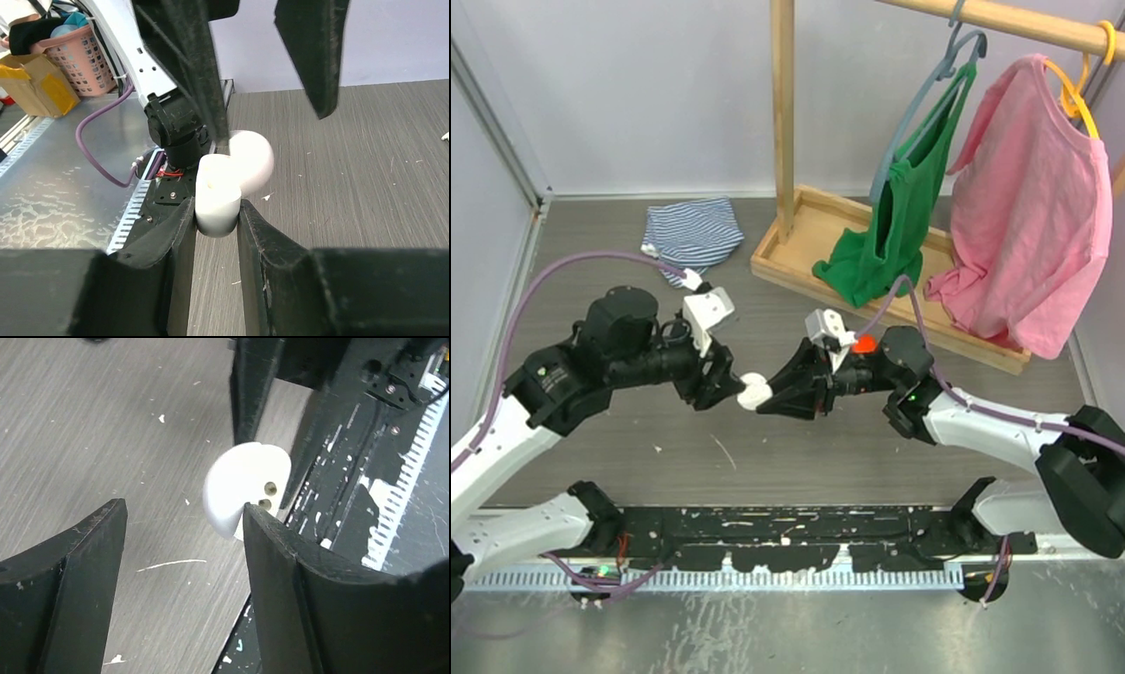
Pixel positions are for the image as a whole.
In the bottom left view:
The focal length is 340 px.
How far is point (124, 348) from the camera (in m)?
0.427
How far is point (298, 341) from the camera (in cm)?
17.1
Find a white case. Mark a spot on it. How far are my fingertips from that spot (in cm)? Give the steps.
Where the fingertips would meet: pixel (182, 507), depth ≈ 14.9 cm
White case: pixel (244, 489), depth ≈ 15.3 cm
Ahead = object depth - fingertip depth = 15.3 - 14.9 = 0.4 cm
Right of the fingertips ≈ 2.8 cm
Down from the fingertips ≈ -0.8 cm
Straight-line distance = √(ahead² + right² + down²) = √(0.4² + 2.8² + (-0.8)²) = 2.9 cm
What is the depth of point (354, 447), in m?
0.432
